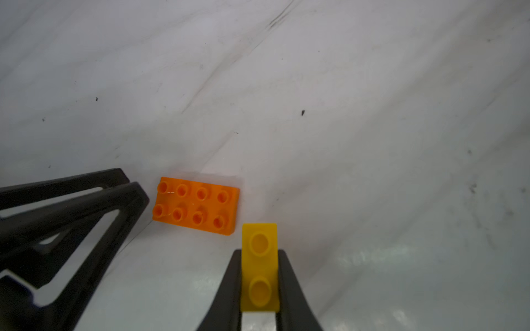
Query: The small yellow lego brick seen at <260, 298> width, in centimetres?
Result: 1.5 centimetres
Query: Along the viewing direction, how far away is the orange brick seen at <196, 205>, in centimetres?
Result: 13.3 centimetres
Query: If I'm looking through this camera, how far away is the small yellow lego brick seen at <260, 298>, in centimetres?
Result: 7.3 centimetres
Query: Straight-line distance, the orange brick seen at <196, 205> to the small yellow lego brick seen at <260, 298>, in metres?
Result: 0.079 metres
